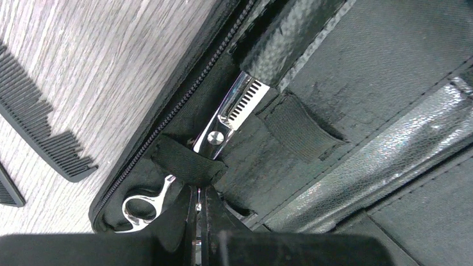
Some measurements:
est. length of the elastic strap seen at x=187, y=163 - 36 millimetres
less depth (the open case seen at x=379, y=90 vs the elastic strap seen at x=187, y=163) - the open case
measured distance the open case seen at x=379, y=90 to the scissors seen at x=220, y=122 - 68 millimetres
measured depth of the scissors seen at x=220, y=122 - 127 millimetres
